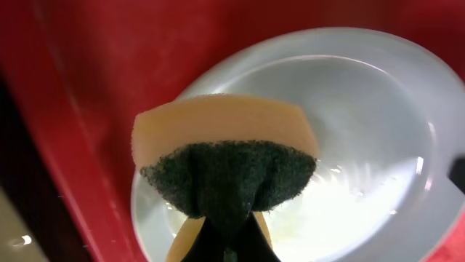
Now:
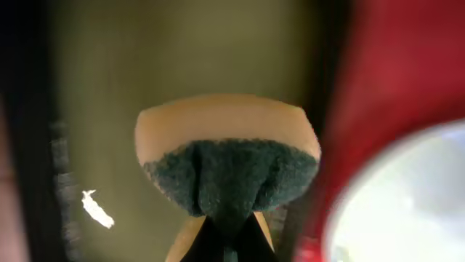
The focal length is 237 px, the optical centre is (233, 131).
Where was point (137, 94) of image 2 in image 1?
out of view
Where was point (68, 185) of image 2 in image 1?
out of view
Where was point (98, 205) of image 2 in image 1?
out of view
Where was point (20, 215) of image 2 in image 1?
out of view
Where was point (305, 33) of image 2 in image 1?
out of view
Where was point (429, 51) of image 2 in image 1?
out of view
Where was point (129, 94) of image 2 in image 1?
out of view
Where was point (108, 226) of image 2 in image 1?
out of view
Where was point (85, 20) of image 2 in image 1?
out of view
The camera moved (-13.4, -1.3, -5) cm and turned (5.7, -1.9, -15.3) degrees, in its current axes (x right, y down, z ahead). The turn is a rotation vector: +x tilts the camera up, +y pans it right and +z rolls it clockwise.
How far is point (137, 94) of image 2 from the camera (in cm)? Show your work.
In image 1: out of view, so can't triangulate
Estimated depth ≈ 16.5 cm
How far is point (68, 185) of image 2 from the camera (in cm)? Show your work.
In image 1: out of view, so can't triangulate
Estimated depth ≈ 18.8 cm
